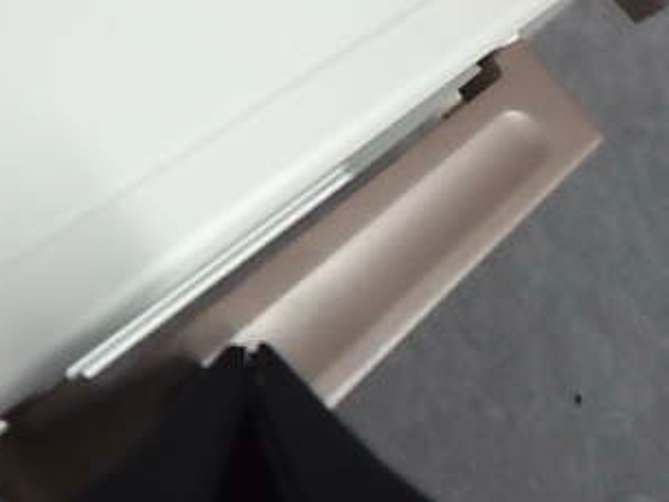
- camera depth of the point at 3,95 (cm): 11.7
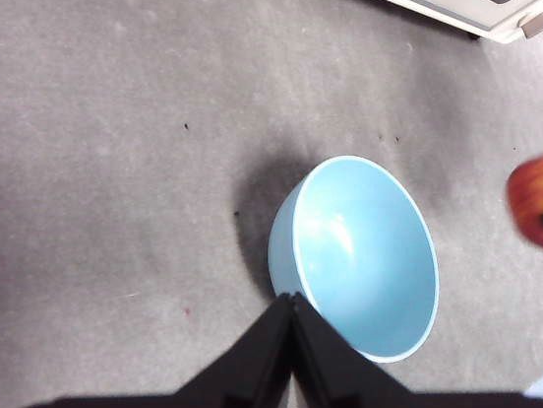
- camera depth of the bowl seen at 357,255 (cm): 31.8
